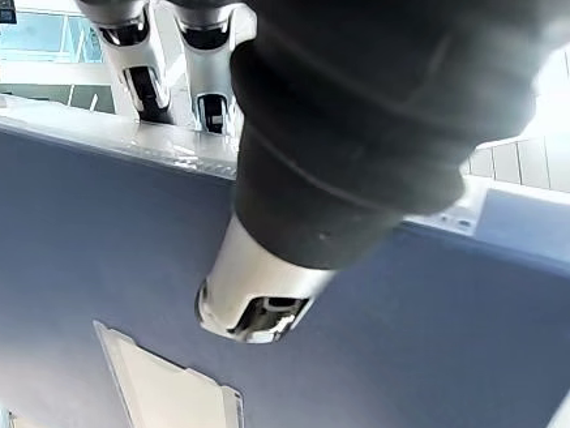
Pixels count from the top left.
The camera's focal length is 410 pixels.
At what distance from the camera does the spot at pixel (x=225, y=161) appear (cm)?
10.9 centimeters

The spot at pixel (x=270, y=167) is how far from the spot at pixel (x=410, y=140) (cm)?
2.3 centimeters

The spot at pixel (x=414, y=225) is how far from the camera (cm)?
8.8 centimeters

